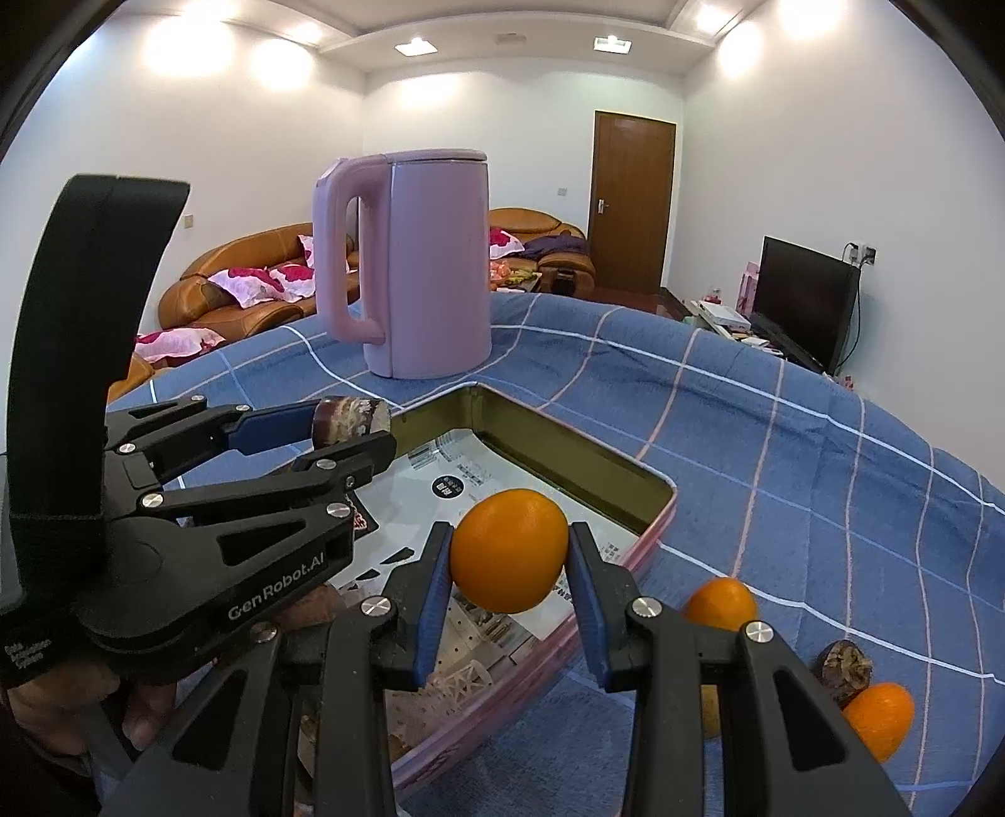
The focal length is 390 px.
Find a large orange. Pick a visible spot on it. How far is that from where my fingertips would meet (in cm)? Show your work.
Where the fingertips would meet: pixel (509, 538), depth ≈ 12.9 cm
Large orange: pixel (510, 543), depth ≈ 10.2 cm
Forward = object depth − fingertip depth = 10.2 − 12.9 = -2.7 cm
Right of the fingertips ≈ 0.0 cm
Down from the fingertips ≈ -0.6 cm
Total distance = √(forward² + right² + down²) = √((-2.7)² + 0.0² + (-0.6)²) = 2.8 cm
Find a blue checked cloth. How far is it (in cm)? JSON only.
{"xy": [776, 492], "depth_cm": 22.9}
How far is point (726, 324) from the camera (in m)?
1.70
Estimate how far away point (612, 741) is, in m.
0.11
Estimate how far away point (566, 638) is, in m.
0.12
